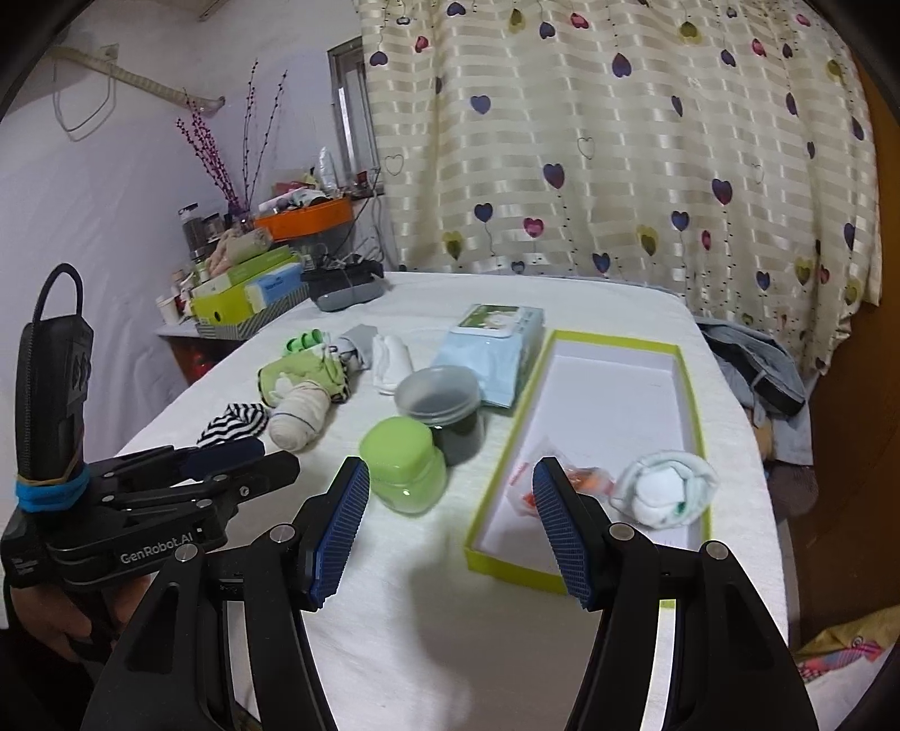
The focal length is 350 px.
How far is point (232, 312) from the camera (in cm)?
65.4
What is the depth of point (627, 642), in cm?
4.2
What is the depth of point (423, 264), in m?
0.820
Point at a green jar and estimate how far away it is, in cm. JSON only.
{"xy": [408, 470], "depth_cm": 21.9}
